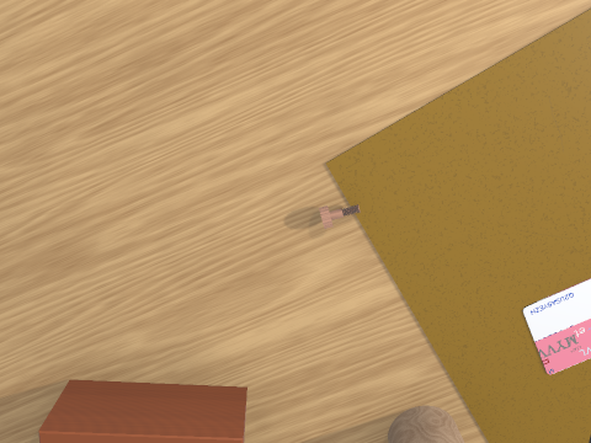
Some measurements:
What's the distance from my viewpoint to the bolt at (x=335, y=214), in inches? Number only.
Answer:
11.1
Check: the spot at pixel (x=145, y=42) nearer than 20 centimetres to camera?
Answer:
Nope.
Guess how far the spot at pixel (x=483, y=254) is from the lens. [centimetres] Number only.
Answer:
30.2
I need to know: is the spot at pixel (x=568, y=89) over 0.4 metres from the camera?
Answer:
Nope.
